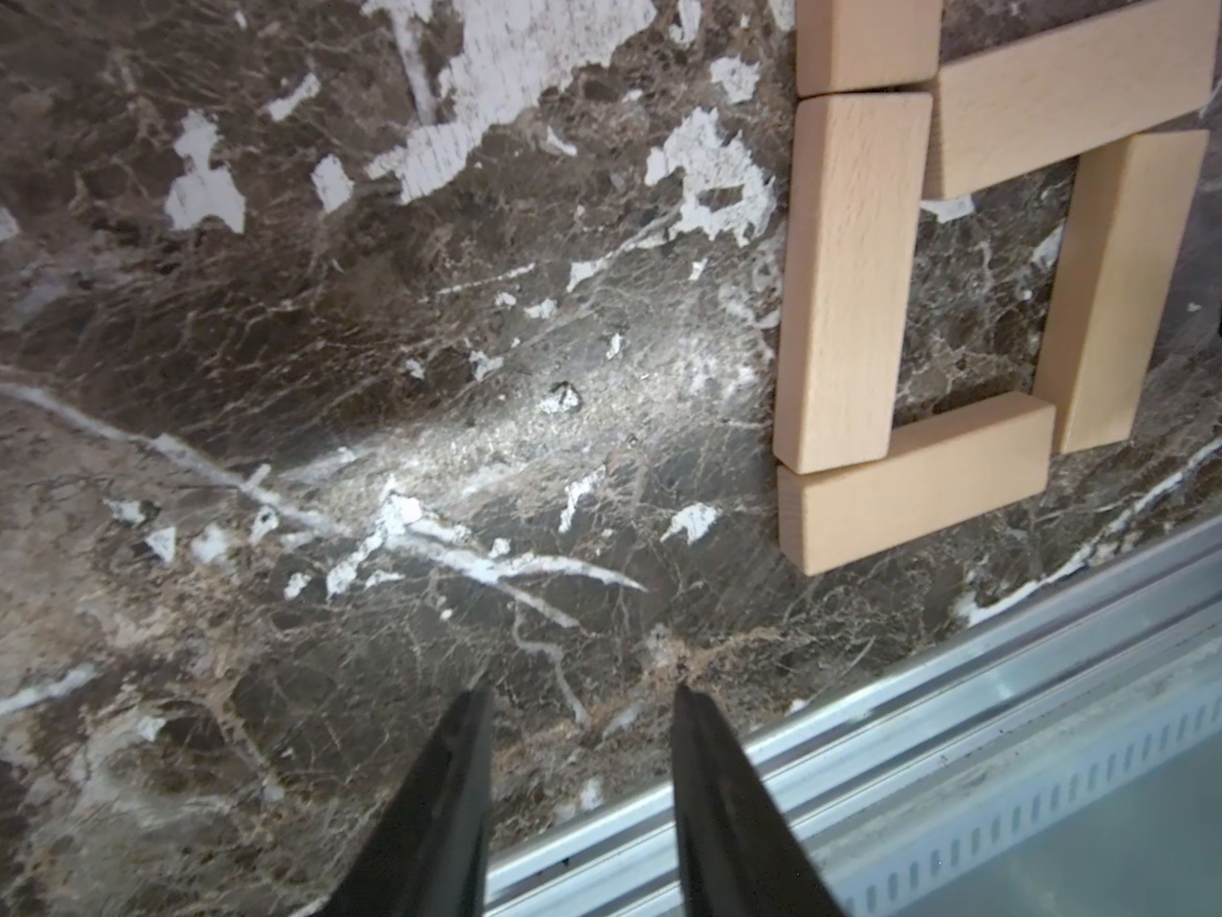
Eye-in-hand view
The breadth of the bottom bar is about 3.3 cm.
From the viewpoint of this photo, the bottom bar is 18.2 cm away.
